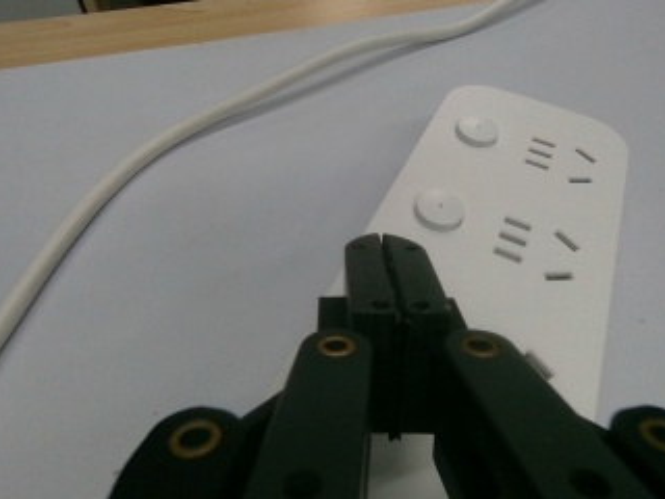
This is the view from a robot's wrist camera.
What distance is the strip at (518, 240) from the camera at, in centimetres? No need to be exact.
Approximately 13 centimetres
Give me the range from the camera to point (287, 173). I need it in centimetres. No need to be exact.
Approximately 18 centimetres
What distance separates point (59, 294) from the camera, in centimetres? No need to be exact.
Approximately 15 centimetres
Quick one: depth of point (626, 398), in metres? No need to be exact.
Approximately 0.13 metres
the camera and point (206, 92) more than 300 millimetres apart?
No
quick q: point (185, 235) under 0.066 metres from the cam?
No
